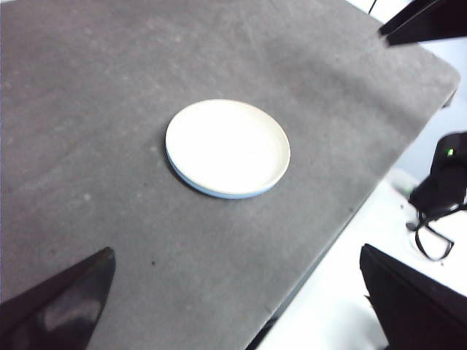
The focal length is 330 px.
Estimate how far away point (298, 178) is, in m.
0.564
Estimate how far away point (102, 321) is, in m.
0.382
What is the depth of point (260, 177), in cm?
53.5
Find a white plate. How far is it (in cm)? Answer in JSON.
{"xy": [227, 147], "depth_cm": 56.0}
